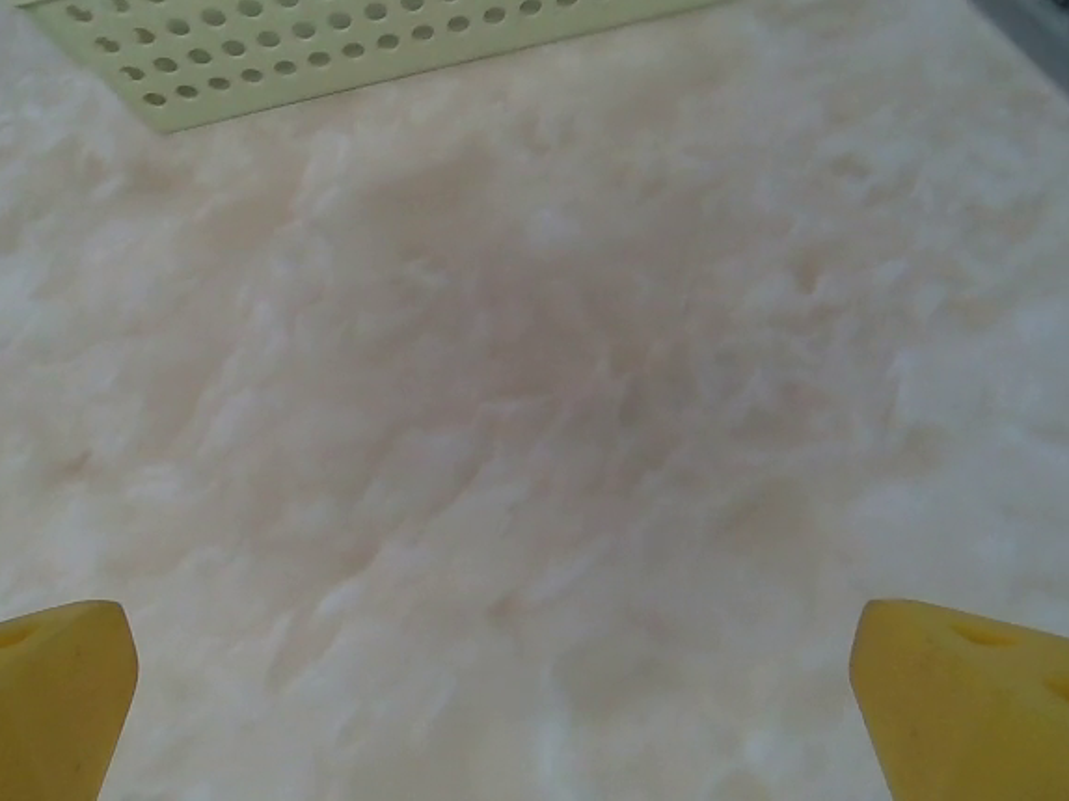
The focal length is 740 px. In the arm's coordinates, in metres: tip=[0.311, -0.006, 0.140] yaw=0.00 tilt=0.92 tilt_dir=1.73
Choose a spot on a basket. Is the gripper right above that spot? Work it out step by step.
Basket: pixel (215, 13)
Spot straight below the gripper: (585, 682)
Gap right in the image ≈ -0.120 m
Gap up in the image ≈ 0.232 m
Image right, in the arm's axes = (cos(yaw), sin(yaw)) = (cos(0.00), sin(0.00)) = (1.000, 0.000)
Image up, in the arm's axes = (-sin(yaw), cos(yaw)) = (0.000, 1.000)
Move = gap right * image right + gap up * image up = -0.120 * (1.000, 0.000) + 0.232 * (0.000, 1.000) = (-0.120, 0.232) m
Goal = tip + move = (0.311, -0.006) + (-0.120, 0.232) = (0.191, 0.226) m
Length of the move = sqrt((-0.120)^2 + 0.232^2) = 0.261 m
Lined up (within 0.02 m)? 0.261 >= 0.02, so no
